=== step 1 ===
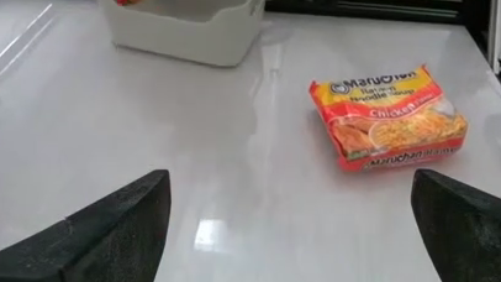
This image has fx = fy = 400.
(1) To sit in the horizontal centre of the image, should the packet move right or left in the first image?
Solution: left
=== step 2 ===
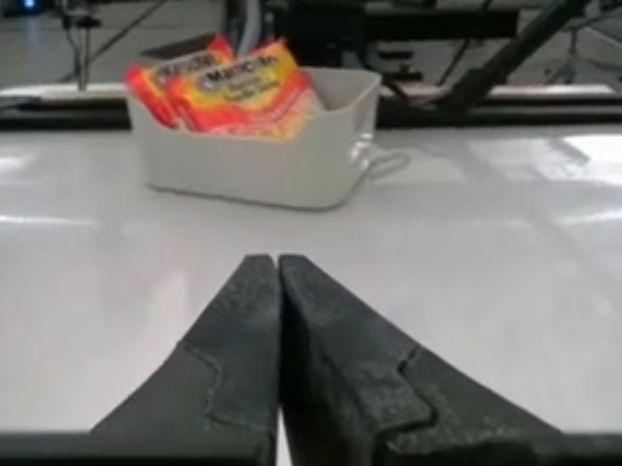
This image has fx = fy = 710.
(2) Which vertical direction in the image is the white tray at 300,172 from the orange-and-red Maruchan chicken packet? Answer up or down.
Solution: down
